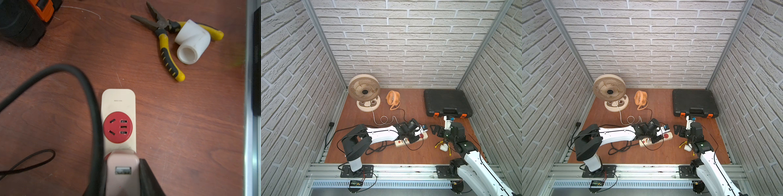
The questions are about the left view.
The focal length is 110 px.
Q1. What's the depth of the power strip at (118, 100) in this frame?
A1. The camera is 14.0 cm from the power strip at (118, 100).

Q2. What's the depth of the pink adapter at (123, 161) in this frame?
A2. The camera is 7.6 cm from the pink adapter at (123, 161).

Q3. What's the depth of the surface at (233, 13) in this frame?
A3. The camera is 20.6 cm from the surface at (233, 13).

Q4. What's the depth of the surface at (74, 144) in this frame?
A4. The camera is 14.8 cm from the surface at (74, 144).

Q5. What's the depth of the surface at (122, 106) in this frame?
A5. The camera is 13.7 cm from the surface at (122, 106).

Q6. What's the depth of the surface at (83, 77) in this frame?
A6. The camera is 16.5 cm from the surface at (83, 77).

